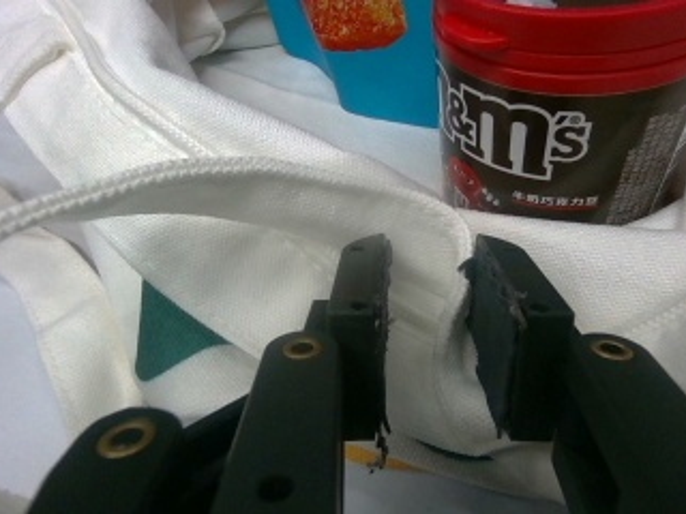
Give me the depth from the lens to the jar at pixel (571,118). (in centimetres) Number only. 8.9
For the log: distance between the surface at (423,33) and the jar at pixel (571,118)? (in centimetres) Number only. 8.1
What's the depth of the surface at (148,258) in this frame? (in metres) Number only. 0.101
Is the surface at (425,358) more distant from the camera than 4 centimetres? yes
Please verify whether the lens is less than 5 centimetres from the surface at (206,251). no
